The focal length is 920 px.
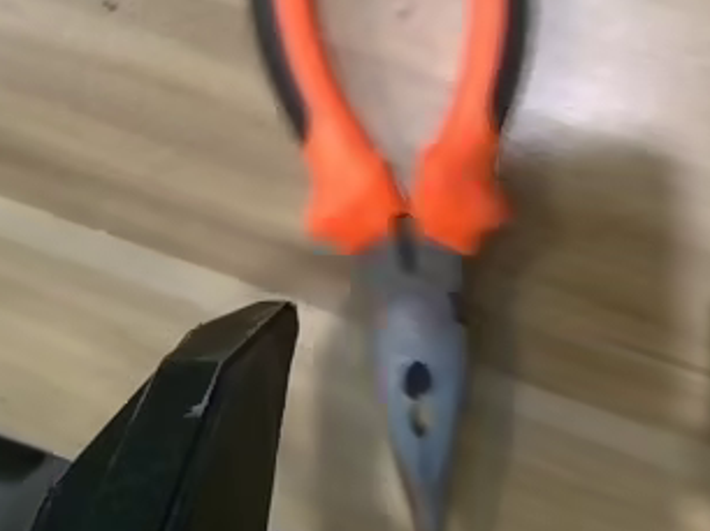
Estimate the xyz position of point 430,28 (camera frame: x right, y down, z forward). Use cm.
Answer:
(1.7, -5.2, 20.7)

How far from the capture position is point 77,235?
224mm

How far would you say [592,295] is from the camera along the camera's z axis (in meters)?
0.21

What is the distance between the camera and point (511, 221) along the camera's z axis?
0.683 ft

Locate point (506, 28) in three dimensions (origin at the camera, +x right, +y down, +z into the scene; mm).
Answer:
(33, -50, 196)

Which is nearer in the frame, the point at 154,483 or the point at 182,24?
the point at 154,483

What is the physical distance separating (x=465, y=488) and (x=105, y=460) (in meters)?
0.14

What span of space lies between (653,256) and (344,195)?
0.231ft

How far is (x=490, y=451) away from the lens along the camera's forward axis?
0.21 metres

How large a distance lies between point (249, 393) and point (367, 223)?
0.325ft

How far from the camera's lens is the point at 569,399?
20.9 cm

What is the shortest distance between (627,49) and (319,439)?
0.11m

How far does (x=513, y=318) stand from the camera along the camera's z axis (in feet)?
0.69

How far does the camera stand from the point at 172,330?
0.729 ft

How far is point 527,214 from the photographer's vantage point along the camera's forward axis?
0.21 meters

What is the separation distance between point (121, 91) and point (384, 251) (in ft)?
0.23

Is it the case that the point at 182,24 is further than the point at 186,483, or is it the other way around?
the point at 182,24

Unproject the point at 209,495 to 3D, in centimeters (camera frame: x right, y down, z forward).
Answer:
(-1.4, 2.3, 9.3)

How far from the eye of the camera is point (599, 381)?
0.681 ft

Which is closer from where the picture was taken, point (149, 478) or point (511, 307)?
point (149, 478)

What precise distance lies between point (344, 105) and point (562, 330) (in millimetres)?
70
